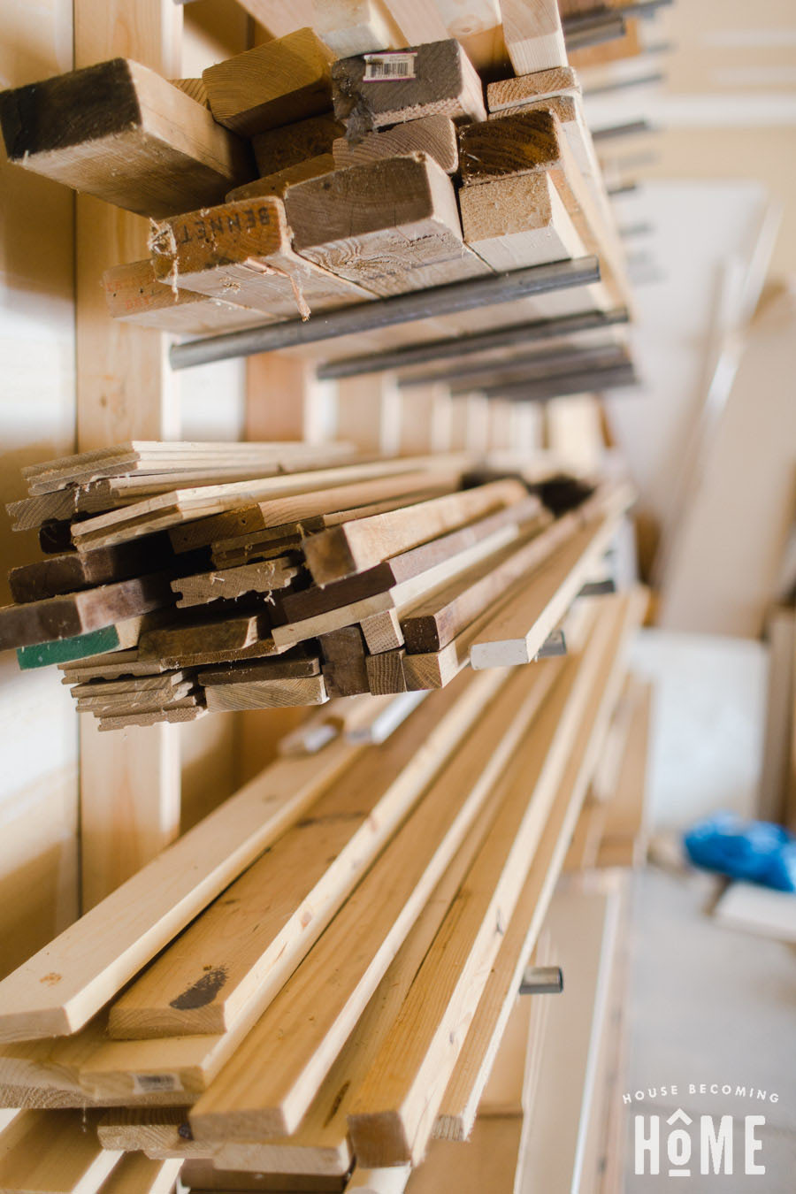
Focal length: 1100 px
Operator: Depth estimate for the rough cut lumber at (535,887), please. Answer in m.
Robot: 1.299 m
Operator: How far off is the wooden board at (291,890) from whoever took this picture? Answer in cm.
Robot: 104.6 cm
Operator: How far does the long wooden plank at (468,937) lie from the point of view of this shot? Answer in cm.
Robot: 107.4 cm
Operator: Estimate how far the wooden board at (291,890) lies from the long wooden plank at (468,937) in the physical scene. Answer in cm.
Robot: 17.9 cm
